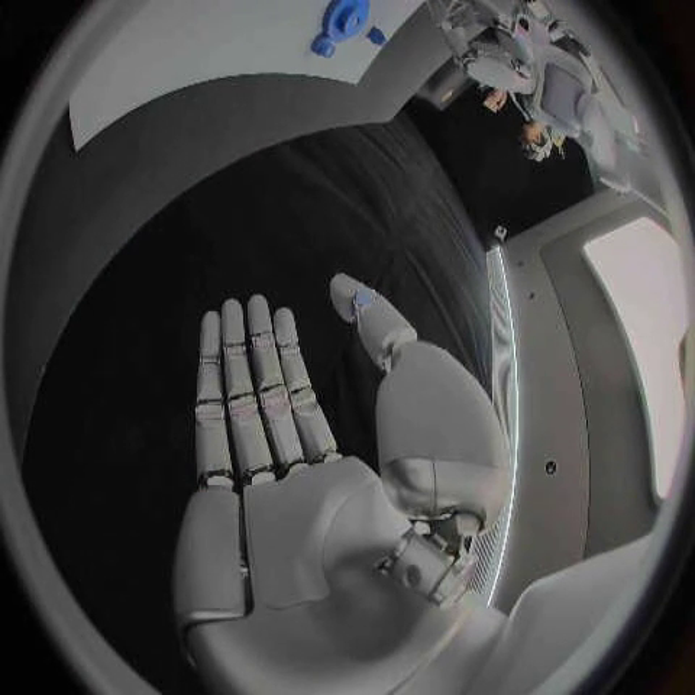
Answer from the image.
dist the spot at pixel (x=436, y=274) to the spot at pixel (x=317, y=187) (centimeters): 92
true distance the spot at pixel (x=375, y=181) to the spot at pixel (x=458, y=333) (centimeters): 100
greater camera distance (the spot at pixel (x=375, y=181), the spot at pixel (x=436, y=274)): spot at pixel (x=436, y=274)
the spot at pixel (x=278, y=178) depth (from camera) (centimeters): 62
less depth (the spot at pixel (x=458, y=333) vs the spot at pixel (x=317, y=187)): spot at pixel (x=317, y=187)
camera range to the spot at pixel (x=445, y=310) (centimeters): 121
